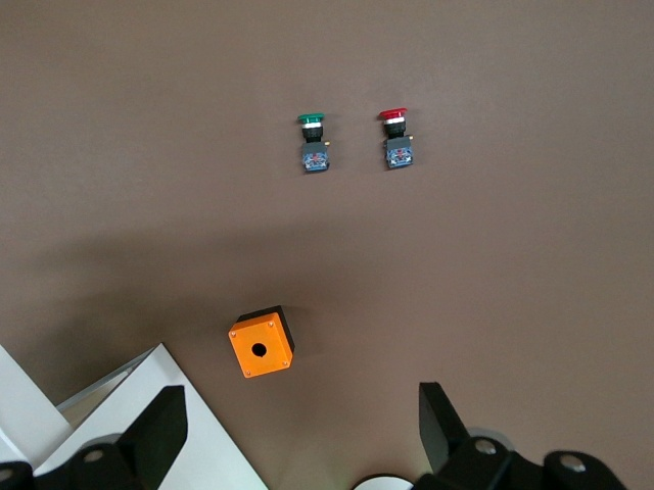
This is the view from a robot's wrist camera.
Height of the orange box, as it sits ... 2.4 in
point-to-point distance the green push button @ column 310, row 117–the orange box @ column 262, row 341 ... 12.9 in
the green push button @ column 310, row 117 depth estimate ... 21.4 in
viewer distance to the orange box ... 22.9 in
